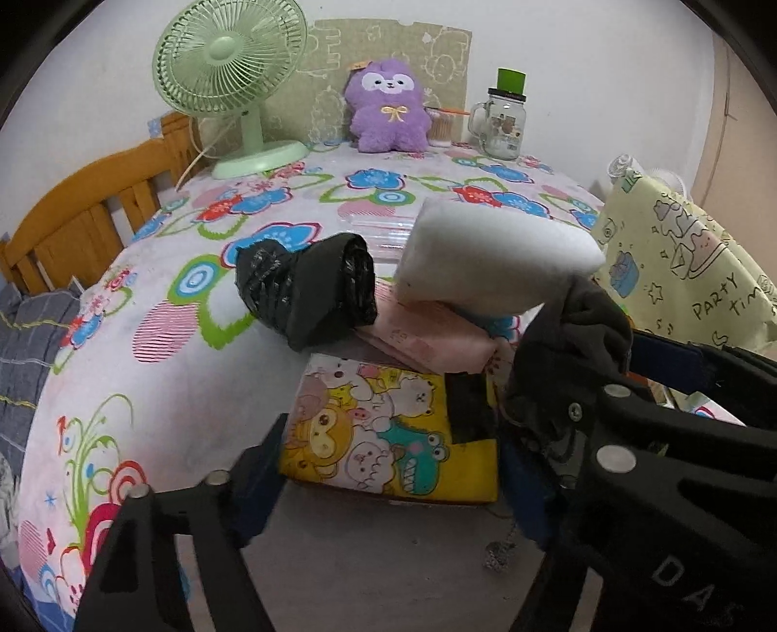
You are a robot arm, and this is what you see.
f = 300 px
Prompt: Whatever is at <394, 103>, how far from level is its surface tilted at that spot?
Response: 58 deg

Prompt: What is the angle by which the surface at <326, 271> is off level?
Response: 42 deg

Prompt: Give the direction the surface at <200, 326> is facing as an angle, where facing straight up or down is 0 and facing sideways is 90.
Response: 0 deg

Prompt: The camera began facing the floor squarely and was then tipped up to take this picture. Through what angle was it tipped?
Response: 46 deg

